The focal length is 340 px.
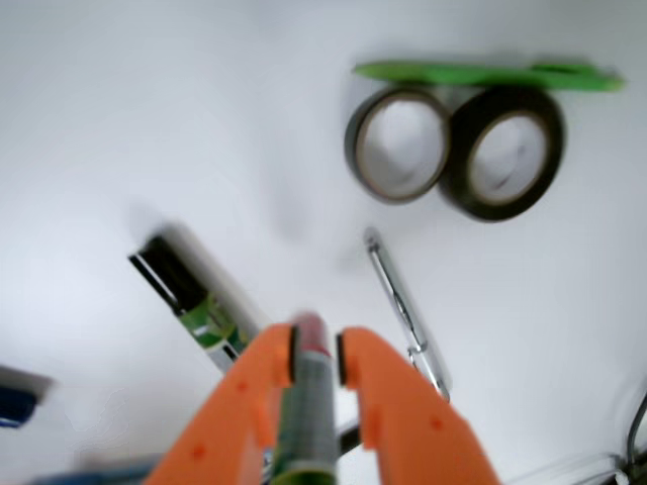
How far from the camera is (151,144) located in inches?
5.96

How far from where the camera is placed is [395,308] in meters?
0.21

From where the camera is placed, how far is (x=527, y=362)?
0.26 m

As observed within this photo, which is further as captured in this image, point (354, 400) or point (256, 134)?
point (354, 400)

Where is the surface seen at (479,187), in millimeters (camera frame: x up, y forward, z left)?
(32, 180, -75)

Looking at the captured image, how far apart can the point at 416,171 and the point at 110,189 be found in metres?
0.14

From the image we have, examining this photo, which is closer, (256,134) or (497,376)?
(256,134)

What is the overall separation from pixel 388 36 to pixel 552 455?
353mm

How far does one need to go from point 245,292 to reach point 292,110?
0.318 ft

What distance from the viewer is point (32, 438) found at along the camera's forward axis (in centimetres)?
19.1

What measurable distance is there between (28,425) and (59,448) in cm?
2.2

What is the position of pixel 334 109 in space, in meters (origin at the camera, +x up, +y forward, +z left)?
(0.065, 0.161, 0.000)

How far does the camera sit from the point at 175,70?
0.465ft

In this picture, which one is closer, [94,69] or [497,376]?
[94,69]

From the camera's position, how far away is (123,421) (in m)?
0.20

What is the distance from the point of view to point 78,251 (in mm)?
162

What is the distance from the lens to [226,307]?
7.44 inches
